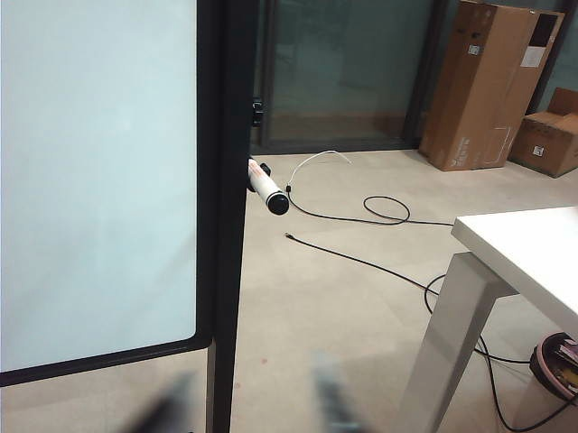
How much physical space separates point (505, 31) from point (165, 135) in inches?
97.58

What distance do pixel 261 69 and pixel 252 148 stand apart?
469mm

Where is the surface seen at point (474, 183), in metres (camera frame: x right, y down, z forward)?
(1.128, -0.198, 2.578)

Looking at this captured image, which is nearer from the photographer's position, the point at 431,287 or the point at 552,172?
the point at 431,287

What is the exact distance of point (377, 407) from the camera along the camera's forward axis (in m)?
1.096

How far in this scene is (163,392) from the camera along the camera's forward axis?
3.627ft

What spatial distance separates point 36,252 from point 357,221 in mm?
1772

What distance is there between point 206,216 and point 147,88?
104 mm

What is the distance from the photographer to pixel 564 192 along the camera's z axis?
2607 mm

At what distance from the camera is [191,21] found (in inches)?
10.10

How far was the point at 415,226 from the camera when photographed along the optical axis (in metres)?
2.005

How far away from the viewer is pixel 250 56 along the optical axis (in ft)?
0.875

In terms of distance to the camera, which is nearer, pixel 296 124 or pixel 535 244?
pixel 535 244

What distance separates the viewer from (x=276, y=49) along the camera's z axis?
2300 millimetres

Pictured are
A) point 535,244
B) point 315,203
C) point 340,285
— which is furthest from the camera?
point 315,203

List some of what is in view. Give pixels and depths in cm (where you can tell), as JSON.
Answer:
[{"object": "black cable", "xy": [360, 262]}, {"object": "pen", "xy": [267, 191], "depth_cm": 28.5}, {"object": "whiteboard", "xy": [99, 179], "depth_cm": 28.7}]

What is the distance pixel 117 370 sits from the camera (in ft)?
3.787

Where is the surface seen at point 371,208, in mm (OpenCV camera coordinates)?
(403, -33, 2133)
